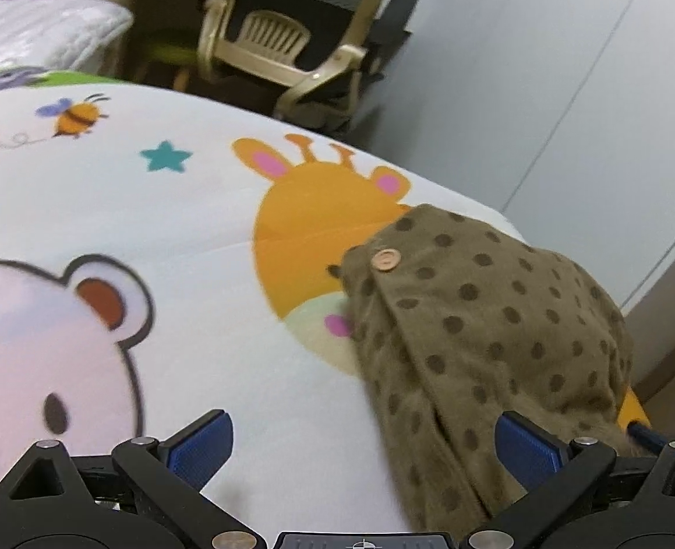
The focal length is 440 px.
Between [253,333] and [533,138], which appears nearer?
[253,333]

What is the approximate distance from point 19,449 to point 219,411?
10.5 cm

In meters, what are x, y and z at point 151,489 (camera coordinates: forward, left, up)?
(0.069, 0.036, -0.040)

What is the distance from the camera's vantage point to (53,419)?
155mm

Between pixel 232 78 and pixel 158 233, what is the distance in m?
0.984

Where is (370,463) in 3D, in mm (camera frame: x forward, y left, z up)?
(200, -16, -92)

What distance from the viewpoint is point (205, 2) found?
3.297ft

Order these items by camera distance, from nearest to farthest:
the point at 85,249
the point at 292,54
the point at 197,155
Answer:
the point at 85,249 → the point at 197,155 → the point at 292,54

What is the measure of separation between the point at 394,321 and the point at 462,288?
0.038m

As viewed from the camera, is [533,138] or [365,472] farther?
[533,138]

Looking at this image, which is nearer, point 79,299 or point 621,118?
point 79,299

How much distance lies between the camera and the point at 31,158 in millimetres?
272

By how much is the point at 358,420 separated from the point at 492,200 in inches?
34.50

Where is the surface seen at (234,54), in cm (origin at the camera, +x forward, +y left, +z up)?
(101.7, 27.4, 57.8)

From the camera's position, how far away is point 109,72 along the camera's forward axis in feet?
3.473

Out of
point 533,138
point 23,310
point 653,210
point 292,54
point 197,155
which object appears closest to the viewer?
point 23,310

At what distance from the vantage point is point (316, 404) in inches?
8.53

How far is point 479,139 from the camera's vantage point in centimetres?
102.7

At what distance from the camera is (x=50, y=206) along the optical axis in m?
0.250

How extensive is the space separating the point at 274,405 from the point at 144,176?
0.214 m

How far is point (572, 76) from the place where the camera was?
758 mm

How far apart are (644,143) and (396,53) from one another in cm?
100.0

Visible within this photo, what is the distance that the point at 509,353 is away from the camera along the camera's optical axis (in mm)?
199
